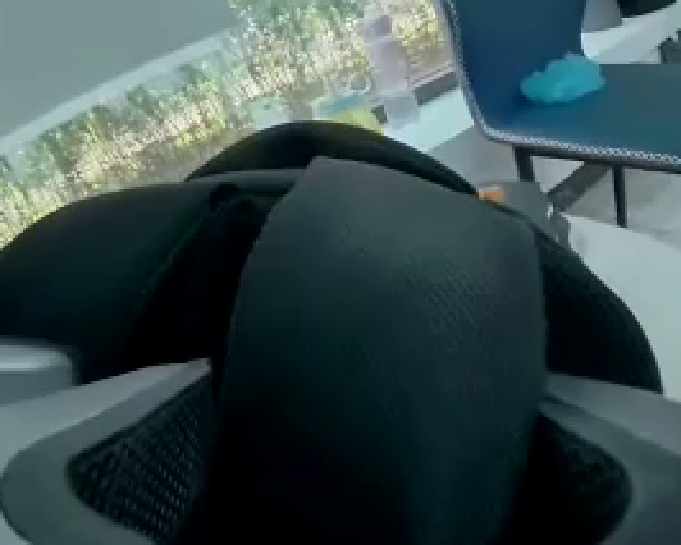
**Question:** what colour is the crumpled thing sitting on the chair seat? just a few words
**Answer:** bright light blue

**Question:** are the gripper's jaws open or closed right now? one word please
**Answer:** open

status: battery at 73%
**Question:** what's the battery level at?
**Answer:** the battery is at 73%.

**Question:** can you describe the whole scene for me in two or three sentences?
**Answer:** a large black item with a textured surface fills most of the view, with grey gripper parts at the bottom left and right. behind it there's a window with greenery outside and a few things by the sill. at the top right is a blue chair with a crumpled light blue item on its seat.

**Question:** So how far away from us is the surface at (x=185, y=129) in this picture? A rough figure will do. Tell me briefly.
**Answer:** I'd estimate 936mm.

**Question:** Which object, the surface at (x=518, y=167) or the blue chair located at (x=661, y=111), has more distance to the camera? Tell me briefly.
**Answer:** The farther one is the surface at (x=518, y=167).

